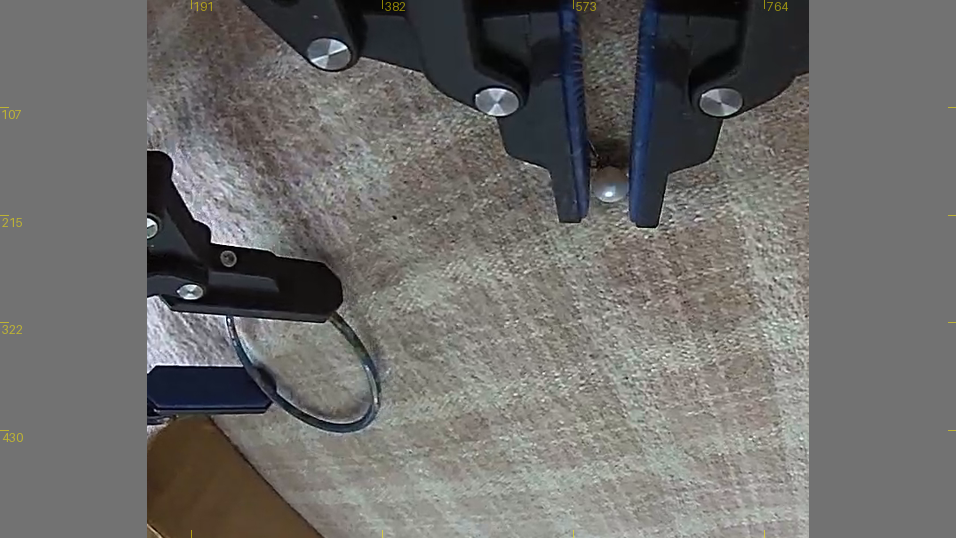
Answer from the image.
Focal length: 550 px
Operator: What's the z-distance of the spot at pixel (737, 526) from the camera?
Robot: 16.9 cm.
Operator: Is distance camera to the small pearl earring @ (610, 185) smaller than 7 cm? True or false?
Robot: False.
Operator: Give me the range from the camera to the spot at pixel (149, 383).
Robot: 18.4 cm.
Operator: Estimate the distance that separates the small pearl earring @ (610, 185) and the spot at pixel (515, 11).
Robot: 6.1 cm.
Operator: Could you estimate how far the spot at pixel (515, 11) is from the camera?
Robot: 7.1 cm.
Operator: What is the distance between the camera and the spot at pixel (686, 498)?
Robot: 16.9 cm.
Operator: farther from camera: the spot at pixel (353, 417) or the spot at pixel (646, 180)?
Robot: The spot at pixel (353, 417).
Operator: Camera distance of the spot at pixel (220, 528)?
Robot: 21.8 cm.
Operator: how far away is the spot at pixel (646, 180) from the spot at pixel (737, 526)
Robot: 14.5 cm.
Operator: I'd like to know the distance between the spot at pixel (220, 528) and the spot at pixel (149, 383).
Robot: 8.3 cm.
